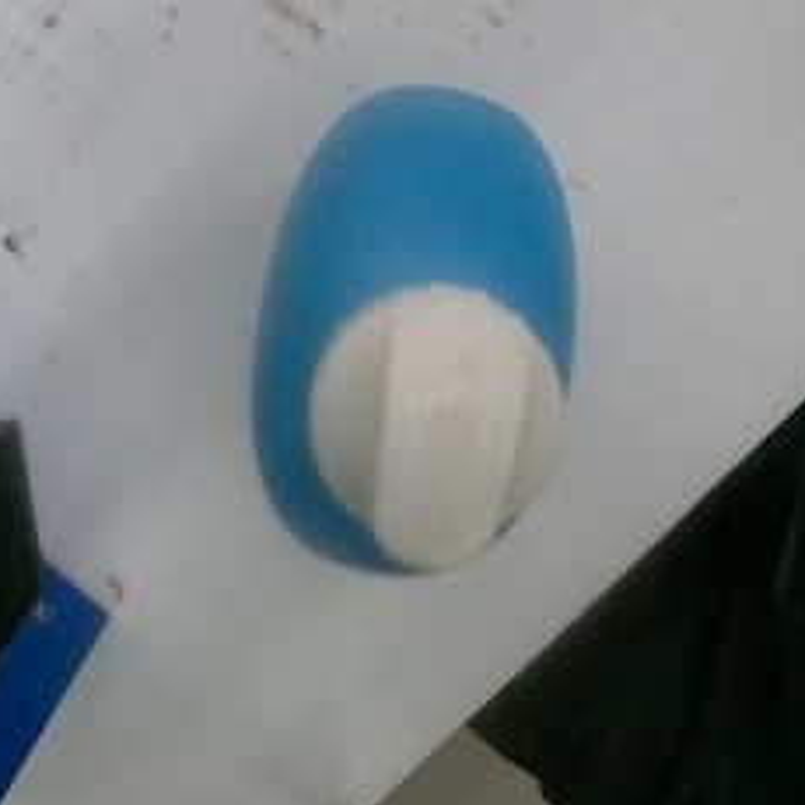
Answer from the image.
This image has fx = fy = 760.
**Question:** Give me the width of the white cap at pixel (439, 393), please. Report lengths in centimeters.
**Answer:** about 3.2 centimeters

